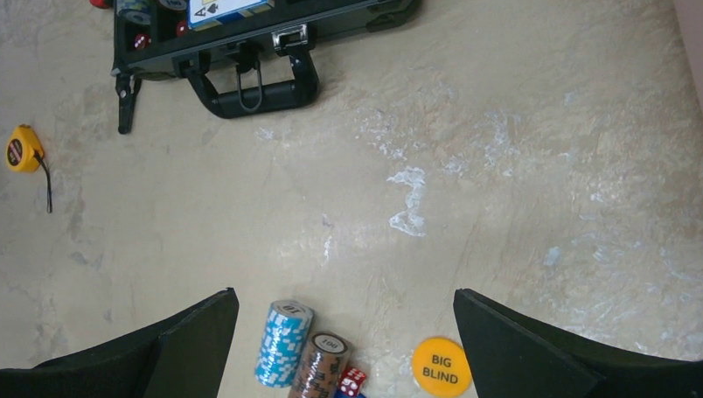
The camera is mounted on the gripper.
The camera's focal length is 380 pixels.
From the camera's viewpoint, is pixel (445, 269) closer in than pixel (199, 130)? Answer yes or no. yes
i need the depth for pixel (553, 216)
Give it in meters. about 0.283 meters
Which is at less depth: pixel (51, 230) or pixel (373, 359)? pixel (373, 359)
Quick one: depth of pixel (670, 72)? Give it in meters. about 0.255 meters
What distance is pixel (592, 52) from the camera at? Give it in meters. about 0.274 meters
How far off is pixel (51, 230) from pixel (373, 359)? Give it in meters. about 0.506 meters
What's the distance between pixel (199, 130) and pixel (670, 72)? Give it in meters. about 0.425 meters
